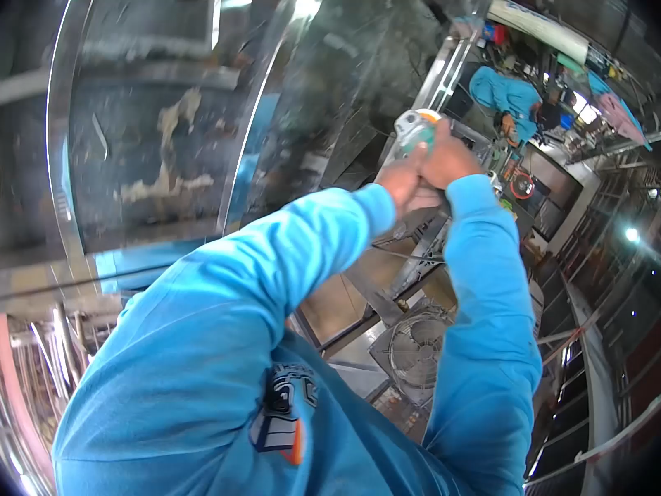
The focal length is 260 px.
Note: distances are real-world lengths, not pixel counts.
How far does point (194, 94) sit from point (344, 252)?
26.2 cm

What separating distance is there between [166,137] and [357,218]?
0.835ft

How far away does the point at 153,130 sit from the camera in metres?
0.209

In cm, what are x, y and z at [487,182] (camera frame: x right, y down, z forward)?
(20.5, -8.2, 27.8)

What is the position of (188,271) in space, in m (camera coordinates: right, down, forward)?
(-0.126, 0.022, 0.201)

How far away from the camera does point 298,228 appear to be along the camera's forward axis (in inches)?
11.15

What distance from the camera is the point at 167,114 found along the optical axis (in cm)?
21.0

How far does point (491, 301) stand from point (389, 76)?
1.412m

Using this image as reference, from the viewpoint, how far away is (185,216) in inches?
12.54

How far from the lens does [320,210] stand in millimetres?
316

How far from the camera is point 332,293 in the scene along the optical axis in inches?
76.08

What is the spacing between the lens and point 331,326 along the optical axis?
1.807 metres

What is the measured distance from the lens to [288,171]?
0.397m

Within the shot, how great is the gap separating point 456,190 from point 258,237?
0.254m

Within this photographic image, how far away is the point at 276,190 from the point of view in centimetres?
40.4

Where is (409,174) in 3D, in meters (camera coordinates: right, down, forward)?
(0.115, -0.106, 0.347)

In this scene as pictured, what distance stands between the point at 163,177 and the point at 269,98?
161mm

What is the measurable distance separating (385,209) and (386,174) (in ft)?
0.170
